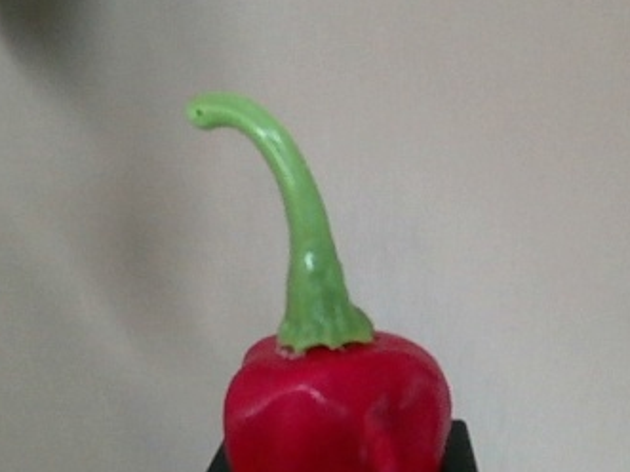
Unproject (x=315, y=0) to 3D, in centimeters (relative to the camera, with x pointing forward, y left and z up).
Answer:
(28.8, 0.0, 9.2)

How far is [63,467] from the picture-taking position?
326mm

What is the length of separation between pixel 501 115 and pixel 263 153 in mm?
192

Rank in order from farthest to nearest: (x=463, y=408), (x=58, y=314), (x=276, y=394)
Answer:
(x=463, y=408) → (x=58, y=314) → (x=276, y=394)

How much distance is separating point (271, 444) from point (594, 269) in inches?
10.12

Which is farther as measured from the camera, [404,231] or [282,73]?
[404,231]

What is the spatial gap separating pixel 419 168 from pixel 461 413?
0.12m

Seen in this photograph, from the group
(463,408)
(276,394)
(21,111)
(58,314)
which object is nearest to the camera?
(276,394)

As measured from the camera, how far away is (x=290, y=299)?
0.14m

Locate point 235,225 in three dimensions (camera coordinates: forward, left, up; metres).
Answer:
(0.308, 0.032, 0.004)

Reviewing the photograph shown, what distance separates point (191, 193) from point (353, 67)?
0.270ft

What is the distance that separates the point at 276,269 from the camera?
31.5 centimetres

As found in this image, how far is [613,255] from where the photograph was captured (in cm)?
33.7

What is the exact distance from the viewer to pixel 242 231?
0.31 meters

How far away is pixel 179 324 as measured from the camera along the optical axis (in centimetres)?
31.6

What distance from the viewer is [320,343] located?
0.433ft

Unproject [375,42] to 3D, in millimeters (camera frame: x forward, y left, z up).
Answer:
(295, -25, 78)

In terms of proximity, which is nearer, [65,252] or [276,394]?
[276,394]

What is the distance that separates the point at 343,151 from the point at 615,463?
218 millimetres

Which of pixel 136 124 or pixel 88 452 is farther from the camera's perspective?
pixel 88 452

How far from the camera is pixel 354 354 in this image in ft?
0.42

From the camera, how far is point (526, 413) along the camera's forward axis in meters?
0.35

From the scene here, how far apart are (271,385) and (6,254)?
0.21 meters
